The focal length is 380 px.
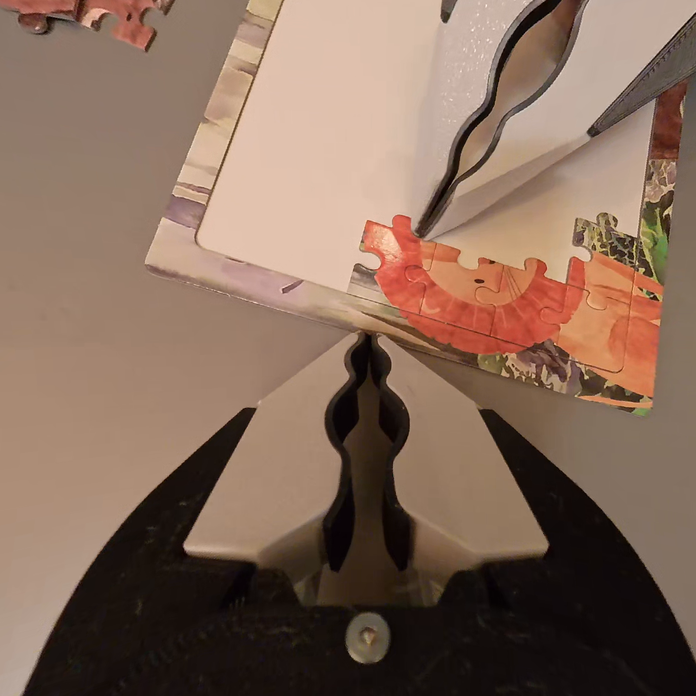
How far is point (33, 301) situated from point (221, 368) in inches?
2.73

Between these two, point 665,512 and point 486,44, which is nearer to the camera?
point 486,44

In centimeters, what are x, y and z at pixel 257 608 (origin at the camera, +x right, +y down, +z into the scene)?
(-1.3, 3.8, 5.3)

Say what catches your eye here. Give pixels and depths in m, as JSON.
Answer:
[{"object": "grey table", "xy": [42, 266], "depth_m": 0.151}]

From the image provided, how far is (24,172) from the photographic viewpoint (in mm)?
159

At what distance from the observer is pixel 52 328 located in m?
0.15

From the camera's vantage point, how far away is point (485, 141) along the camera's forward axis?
0.597 ft

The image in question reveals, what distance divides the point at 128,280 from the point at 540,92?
0.15 m

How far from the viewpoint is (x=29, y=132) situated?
163 mm

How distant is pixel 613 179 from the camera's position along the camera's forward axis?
0.604ft

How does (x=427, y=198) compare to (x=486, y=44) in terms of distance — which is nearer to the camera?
(x=486, y=44)

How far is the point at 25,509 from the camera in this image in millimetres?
131

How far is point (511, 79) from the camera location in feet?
0.63

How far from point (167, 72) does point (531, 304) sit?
0.595ft

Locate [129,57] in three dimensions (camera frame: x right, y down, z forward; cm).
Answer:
(-8.8, -11.7, 17.5)

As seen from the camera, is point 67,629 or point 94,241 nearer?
point 67,629

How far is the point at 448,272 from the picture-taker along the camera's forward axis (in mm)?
165

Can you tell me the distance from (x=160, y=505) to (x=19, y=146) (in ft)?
0.53
